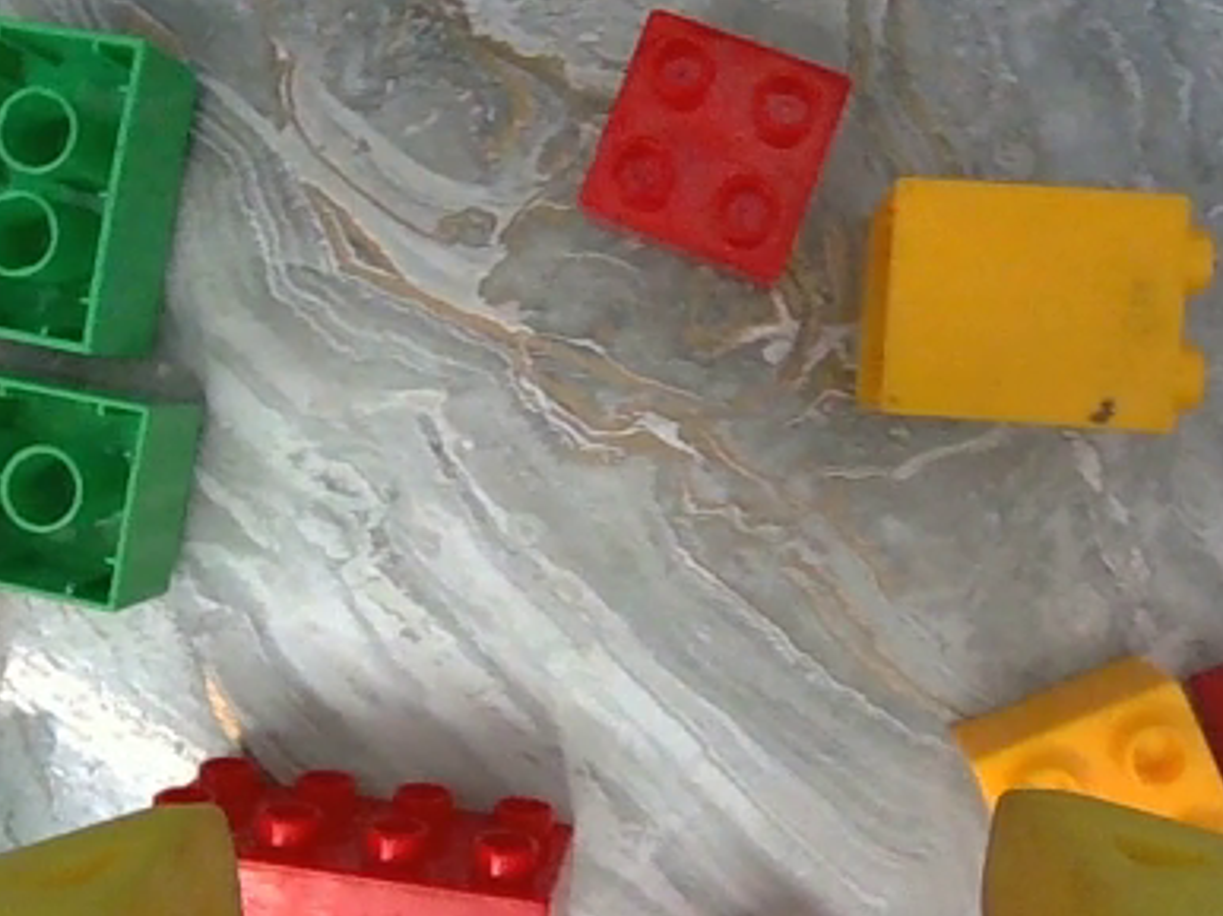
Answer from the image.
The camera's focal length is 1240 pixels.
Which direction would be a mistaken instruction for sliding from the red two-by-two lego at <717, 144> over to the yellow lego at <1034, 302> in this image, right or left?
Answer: Left
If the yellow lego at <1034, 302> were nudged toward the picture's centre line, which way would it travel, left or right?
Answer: Left
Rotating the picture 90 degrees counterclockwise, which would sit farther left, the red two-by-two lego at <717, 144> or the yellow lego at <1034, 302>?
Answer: The red two-by-two lego
